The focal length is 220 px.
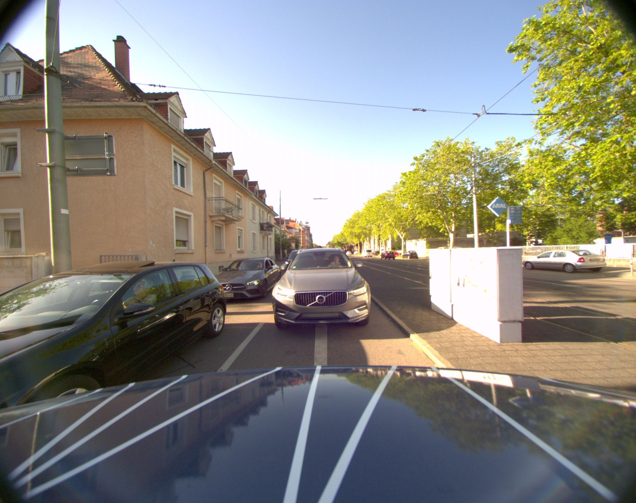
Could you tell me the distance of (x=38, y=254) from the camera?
927 centimetres

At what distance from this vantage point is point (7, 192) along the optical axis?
30.3 ft

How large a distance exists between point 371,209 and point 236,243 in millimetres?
37316

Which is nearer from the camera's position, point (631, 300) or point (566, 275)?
point (631, 300)

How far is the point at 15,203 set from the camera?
363 inches

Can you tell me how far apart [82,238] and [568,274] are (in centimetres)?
2561

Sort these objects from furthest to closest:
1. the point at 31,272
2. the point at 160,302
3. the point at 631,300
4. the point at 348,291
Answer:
the point at 631,300 > the point at 31,272 > the point at 348,291 > the point at 160,302

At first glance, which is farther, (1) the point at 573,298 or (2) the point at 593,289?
(2) the point at 593,289

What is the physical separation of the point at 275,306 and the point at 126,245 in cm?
901

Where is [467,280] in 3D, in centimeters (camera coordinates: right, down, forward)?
(259, 46, 390)

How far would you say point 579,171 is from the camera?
12435mm

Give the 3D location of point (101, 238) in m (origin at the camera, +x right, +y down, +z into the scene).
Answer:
(-8.99, -0.64, 9.22)

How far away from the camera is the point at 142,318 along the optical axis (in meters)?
2.83

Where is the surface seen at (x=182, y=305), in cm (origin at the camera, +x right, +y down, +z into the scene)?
(-206, 77, 337)

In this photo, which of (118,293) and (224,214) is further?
(224,214)

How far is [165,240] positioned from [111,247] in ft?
6.21

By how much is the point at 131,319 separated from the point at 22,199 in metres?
12.1

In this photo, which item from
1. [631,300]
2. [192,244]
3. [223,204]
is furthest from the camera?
[223,204]

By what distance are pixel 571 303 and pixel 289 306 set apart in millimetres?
7472

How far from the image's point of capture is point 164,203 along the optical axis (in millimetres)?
10474

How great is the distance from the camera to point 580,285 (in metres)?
8.87

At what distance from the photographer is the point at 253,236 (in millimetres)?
23765

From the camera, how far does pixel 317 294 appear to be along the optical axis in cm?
387
